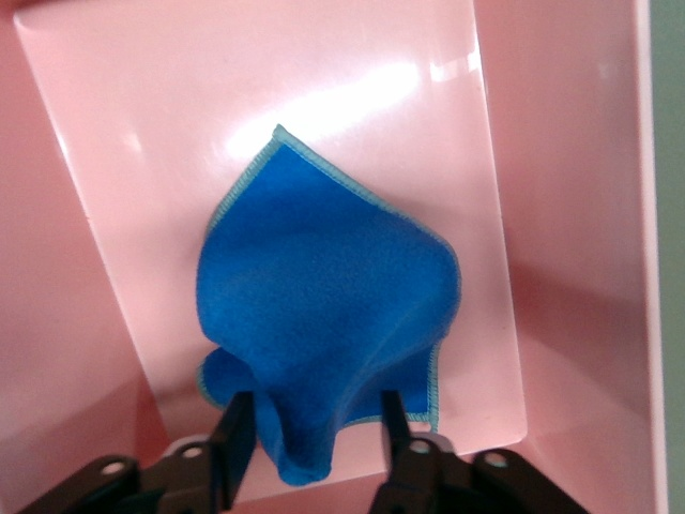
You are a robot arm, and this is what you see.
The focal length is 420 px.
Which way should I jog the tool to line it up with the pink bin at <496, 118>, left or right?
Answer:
right
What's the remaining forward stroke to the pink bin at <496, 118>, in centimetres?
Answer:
~6.1 centimetres
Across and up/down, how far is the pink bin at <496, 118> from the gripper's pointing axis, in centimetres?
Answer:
right: 8.9 centimetres / up: 12.5 centimetres
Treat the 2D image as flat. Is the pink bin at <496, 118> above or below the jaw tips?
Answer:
above
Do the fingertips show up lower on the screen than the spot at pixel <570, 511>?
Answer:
no
